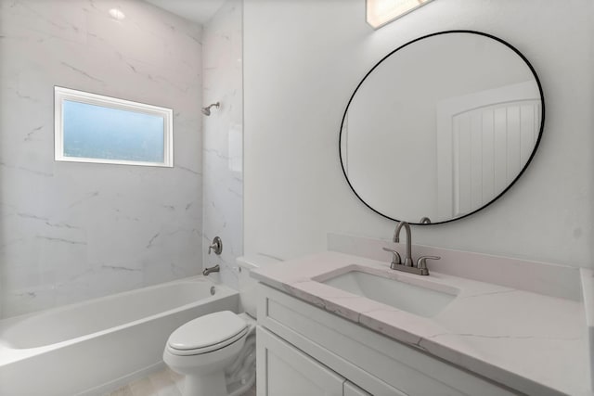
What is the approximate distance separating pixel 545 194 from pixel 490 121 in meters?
0.30

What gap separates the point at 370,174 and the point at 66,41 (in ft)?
8.24

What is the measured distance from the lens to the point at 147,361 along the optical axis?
5.79ft

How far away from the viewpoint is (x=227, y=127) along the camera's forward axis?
2.37m

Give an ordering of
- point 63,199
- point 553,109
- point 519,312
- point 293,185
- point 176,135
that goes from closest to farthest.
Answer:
point 519,312
point 553,109
point 293,185
point 63,199
point 176,135

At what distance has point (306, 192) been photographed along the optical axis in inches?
63.9

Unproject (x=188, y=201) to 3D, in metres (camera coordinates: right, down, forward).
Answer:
(-1.11, 0.04, 2.69)

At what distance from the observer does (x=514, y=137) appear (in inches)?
35.5

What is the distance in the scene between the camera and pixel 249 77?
82.8 inches

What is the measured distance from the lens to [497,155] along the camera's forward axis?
940 millimetres

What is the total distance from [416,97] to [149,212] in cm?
235

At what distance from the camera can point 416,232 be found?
45.1 inches

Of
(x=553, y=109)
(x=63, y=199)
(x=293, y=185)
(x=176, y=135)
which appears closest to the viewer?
(x=553, y=109)

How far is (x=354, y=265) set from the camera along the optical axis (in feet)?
3.80

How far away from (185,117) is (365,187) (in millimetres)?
2117

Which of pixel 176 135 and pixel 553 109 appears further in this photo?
pixel 176 135

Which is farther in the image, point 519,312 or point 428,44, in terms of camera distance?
point 428,44

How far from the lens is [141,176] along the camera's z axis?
2391 mm

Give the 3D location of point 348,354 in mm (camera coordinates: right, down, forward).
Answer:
(144, 439, 736)

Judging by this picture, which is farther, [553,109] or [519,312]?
[553,109]

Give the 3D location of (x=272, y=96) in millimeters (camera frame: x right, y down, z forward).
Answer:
(-176, -722, 1875)

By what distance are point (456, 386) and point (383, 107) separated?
3.58 feet

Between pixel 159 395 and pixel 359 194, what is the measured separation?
5.63ft
